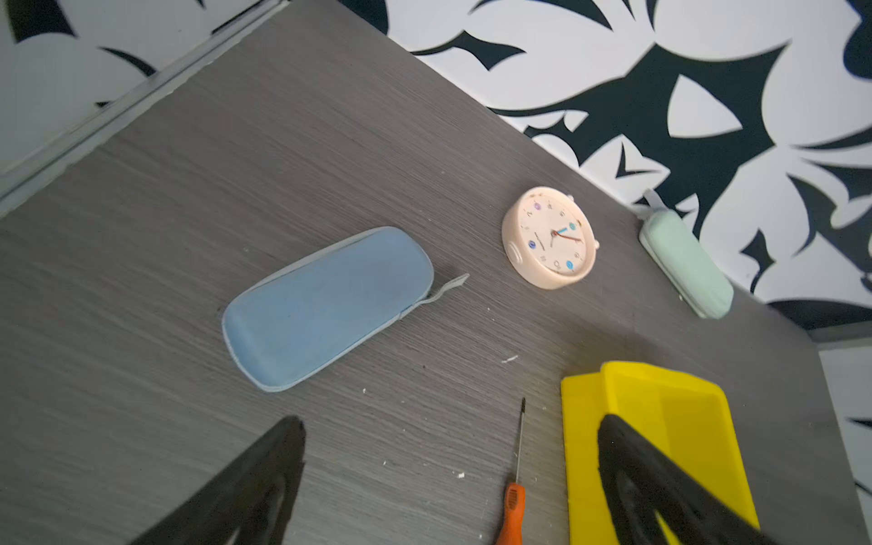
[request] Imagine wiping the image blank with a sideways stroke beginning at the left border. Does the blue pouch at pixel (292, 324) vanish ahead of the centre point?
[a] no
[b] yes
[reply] b
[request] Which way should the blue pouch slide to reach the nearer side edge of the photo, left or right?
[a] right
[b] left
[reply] b
